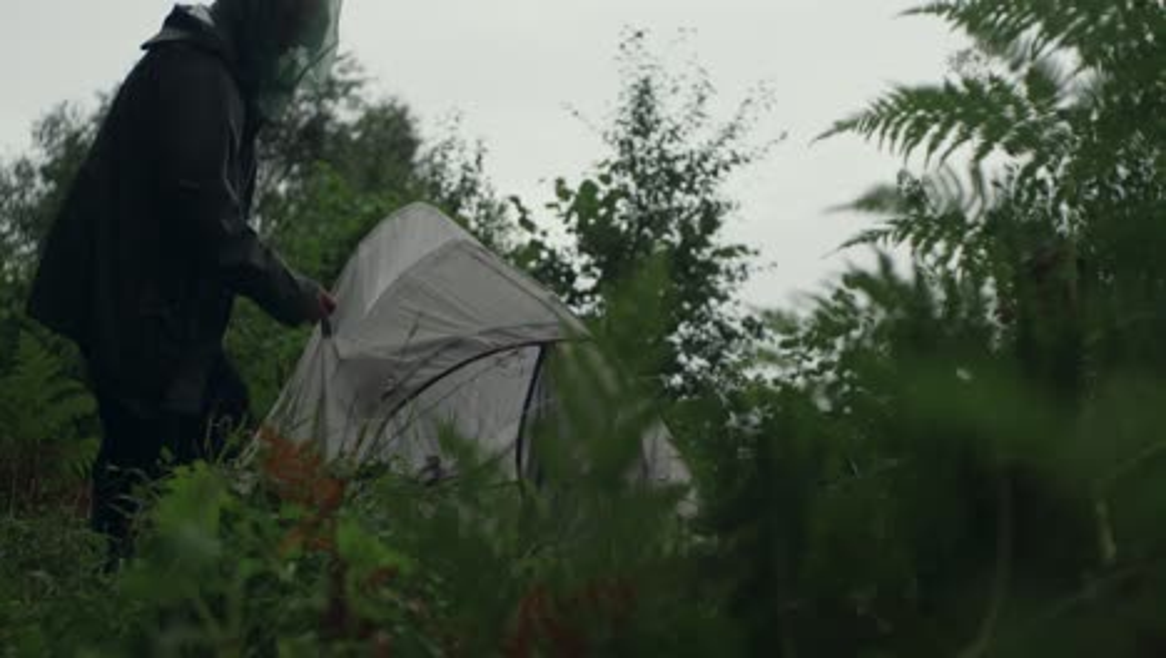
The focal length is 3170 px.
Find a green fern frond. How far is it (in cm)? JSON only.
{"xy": [960, 120], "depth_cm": 483.5}
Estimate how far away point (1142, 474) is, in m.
3.81
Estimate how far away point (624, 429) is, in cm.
381.5
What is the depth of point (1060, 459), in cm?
379.9
